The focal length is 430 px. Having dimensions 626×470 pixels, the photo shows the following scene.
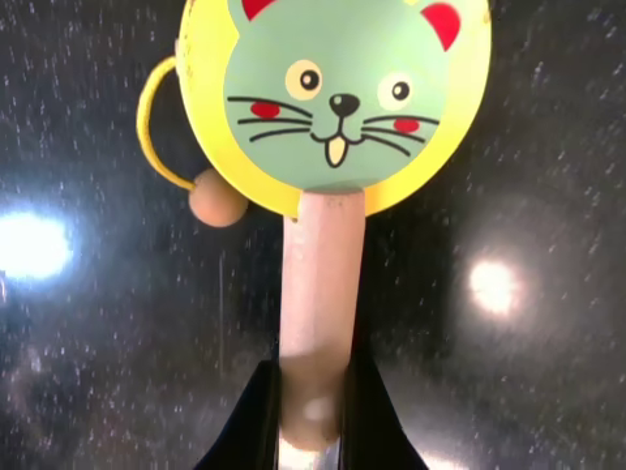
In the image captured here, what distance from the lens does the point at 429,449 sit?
0.343 ft

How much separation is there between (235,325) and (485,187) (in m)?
0.061

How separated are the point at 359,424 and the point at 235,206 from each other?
46 mm

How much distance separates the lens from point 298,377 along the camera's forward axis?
0.084 metres

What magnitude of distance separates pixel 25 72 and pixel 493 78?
0.093 meters

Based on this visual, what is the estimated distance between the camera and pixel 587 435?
99mm

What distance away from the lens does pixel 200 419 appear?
0.353ft

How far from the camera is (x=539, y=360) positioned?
3.71 inches

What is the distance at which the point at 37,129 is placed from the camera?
0.291ft

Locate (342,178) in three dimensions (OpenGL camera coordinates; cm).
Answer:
(0.5, 1.0, -7.6)

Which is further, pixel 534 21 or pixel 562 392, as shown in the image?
pixel 562 392

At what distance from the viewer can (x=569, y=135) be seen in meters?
0.080

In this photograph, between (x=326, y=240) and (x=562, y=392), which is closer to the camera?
(x=326, y=240)

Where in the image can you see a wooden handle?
(314, 289)

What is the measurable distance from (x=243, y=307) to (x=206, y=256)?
0.047ft

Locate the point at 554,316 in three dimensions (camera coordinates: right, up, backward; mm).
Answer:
(49, -17, -91)

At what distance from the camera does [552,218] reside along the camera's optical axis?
85mm

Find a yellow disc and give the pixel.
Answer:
(338, 92)

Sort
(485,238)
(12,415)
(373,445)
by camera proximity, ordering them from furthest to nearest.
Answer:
(12,415) > (485,238) > (373,445)
